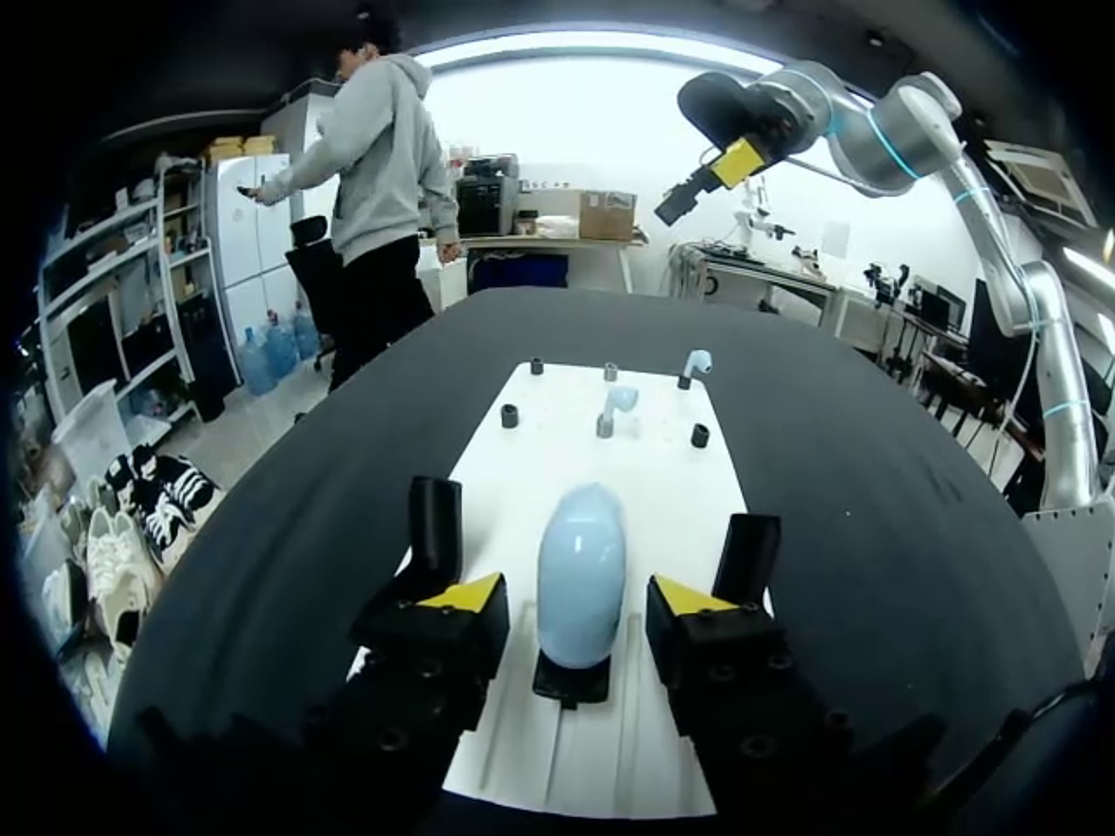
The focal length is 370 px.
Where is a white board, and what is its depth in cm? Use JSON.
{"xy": [673, 479], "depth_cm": 19.7}
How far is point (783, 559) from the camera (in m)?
0.160
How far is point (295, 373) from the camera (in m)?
2.117
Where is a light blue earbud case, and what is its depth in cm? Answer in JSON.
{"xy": [579, 558], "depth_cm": 8.9}
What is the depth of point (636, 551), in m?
0.156
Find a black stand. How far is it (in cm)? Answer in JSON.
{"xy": [572, 676], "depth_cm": 8.7}
